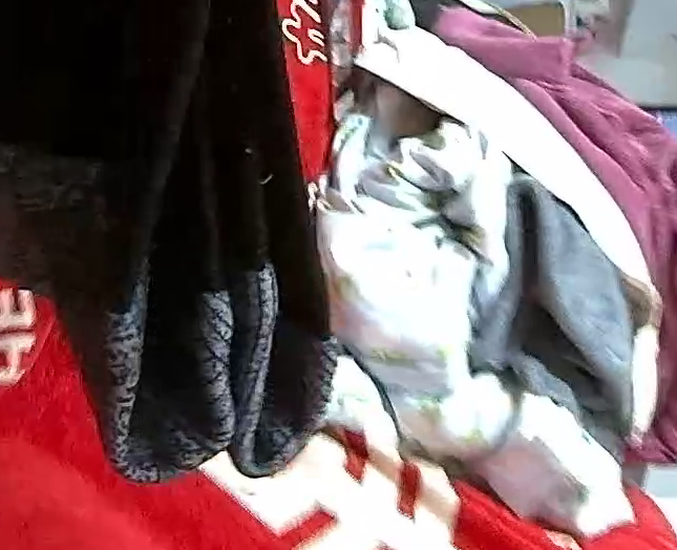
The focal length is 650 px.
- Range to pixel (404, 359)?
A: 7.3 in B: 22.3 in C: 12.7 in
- B
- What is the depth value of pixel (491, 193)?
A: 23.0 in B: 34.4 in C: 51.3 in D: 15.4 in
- A
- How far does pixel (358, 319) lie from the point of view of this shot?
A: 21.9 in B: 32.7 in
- A
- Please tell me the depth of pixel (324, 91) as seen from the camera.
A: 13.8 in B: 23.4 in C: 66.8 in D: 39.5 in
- B
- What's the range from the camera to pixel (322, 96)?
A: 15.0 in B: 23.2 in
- B
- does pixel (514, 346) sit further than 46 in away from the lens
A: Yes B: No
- B
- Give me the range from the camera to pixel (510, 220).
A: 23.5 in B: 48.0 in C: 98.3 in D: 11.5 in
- A
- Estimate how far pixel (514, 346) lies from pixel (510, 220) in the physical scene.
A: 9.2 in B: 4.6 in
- B
